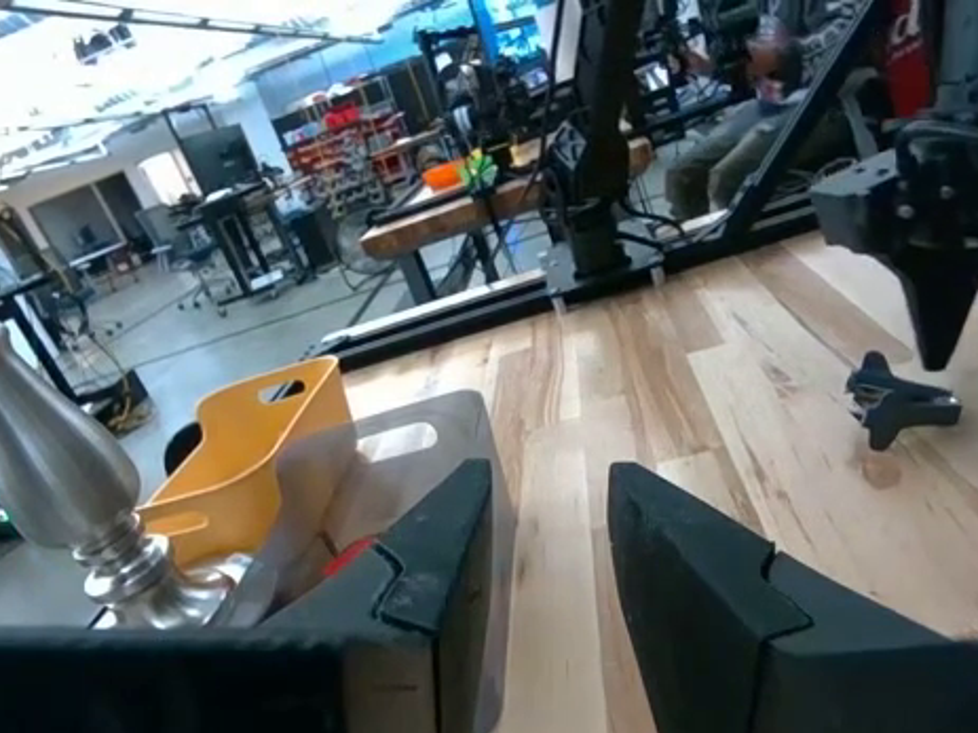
wrist-cam TCP alignment to the yellow bin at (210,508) (inches; count right and up as positive): [-8, -6]
remaining stroke from the fingertips to the yellow bin (inches): 11
